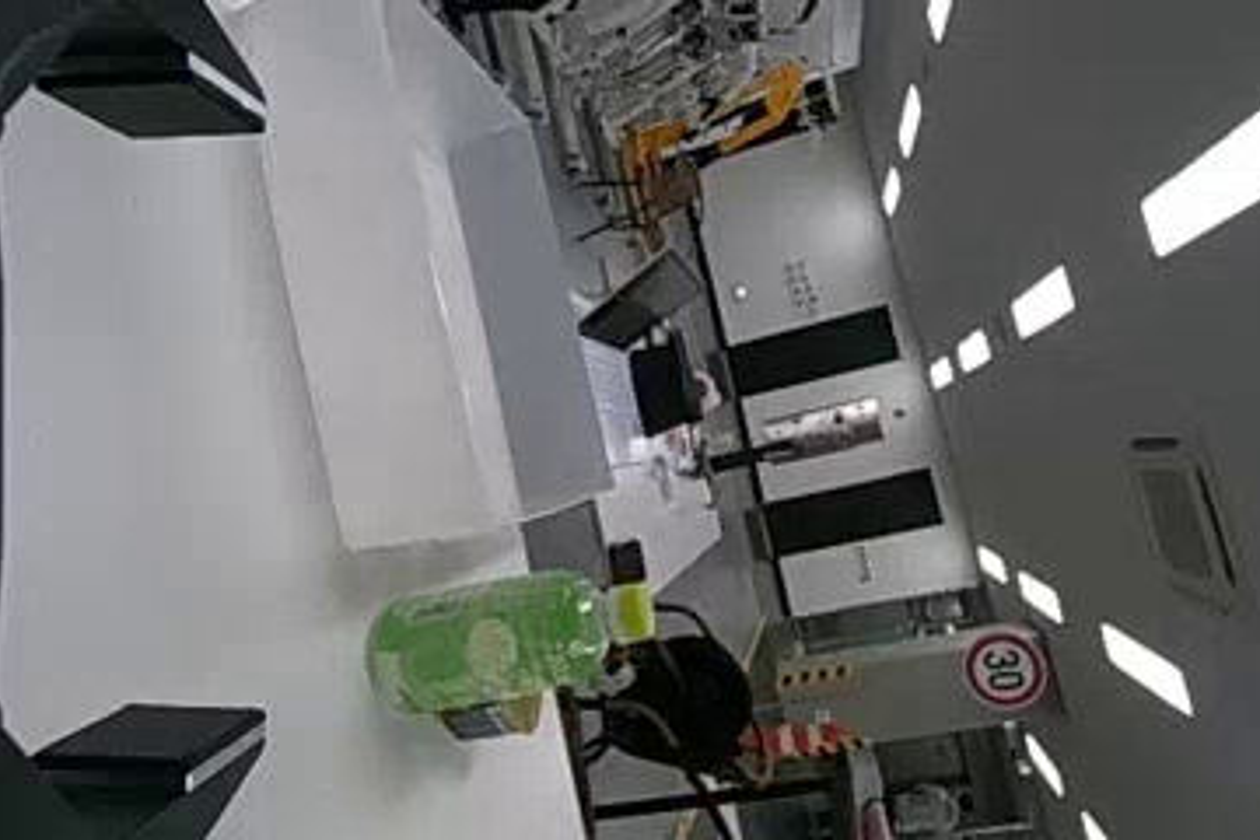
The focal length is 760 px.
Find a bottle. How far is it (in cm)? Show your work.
Position in the image: (505, 638)
Edges: (367, 666), (653, 612)
Apparent span = √((653 - 367)² + (666 - 612)²) = 291 px
Physical span ≈ 15.9 cm
Depth = focal length × physical span / apparent span = 760 × 15.9 / 291 = 41.5 cm
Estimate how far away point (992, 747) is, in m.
8.996
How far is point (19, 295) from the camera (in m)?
0.270
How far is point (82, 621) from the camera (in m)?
0.265
